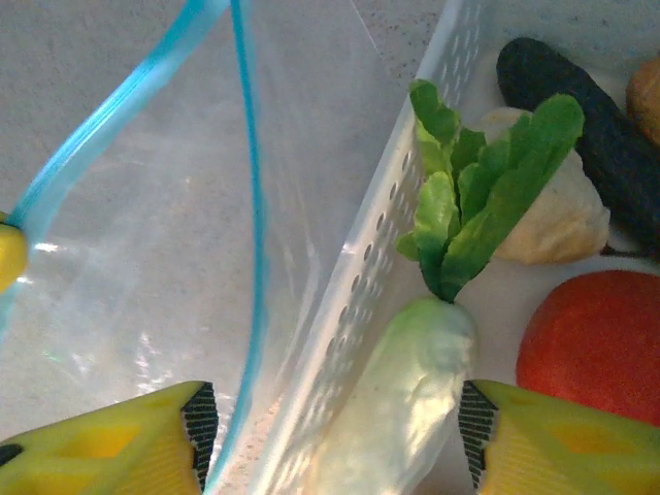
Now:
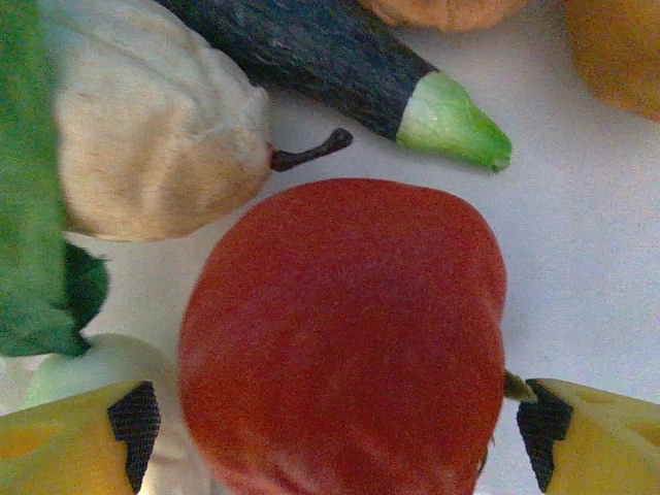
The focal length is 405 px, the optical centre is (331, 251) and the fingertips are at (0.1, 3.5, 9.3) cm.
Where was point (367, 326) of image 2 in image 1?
out of view
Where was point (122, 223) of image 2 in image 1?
[521, 248]
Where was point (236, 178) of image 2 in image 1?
[585, 250]
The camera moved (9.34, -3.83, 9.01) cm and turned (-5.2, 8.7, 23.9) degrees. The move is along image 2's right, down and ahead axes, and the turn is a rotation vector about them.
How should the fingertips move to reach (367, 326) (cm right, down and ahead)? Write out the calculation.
Match in image 1: out of view, so can't triangulate
Estimated depth ~ 6.3 cm
Right of the camera = (x - centre x) * depth / focal length = (367 - 331) * 6.3 / 405 = 0.6 cm
Down from the camera = (y - centre y) * depth / focal length = (326 - 251) * 6.3 / 405 = 1.2 cm
From the fingertips = (right, down, depth) - fingertips = (0.6, 1.2, 6.3) - (0.1, 3.5, 9.3) = (0.5, -2.3, -3.0) cm
Between the fingers? no
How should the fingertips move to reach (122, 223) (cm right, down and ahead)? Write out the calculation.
Match in image 1: (521, 248)
Lens distortion: small
Without the rotation = (521, 248) rotated by (5.2, -8.7, -23.9) degrees = (430, 152)
Disparity in x = 430 - 122 = 308 px
Pixels from centre = 430 - 331 = 99 px
Depth = (focal length * move right - pixels from centre * move ahead) / disparity = (405 * 9.34 - 99 * 9.01) / 308 = (3782.7 - 891.99) / 308 = 2890.71 / 308 = 9.4 cm
Right of the camera = (x - centre x) * depth / focal length = (122 - 331) * 9.4 / 405 = -4.9 cm
Down from the camera = (y - centre y) * depth / focal length = (223 - 251) * 9.4 / 405 = -0.6 cm
From the fingertips = (right, down, depth) - fingertips = (-4.9, -0.6, 9.4) - (0.1, 3.5, 9.3) = (-5.0, -4.1, 0.1) cm
Between the fingers? no
